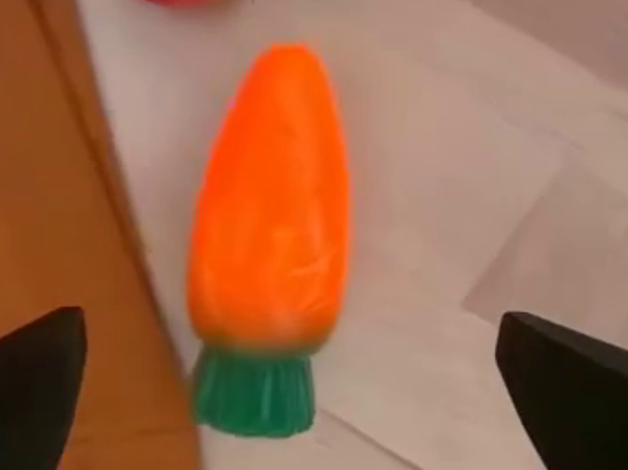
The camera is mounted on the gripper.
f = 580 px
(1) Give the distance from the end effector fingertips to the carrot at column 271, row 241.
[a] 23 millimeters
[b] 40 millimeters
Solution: a
